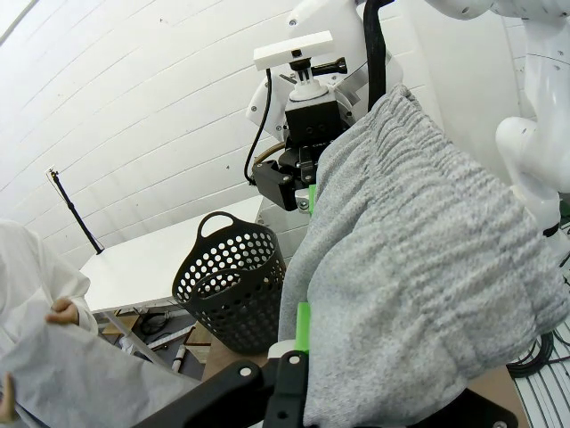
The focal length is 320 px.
Relative to the camera, the point at [44, 144] sits at a depth of 1.70 metres.
The range from the camera to the point at [221, 300] is 0.53 metres.
Measured point to point, the point at [249, 59] and the point at [221, 300] are 1.37 metres apart.
The depth of the point at [149, 248] is 1.38 metres.
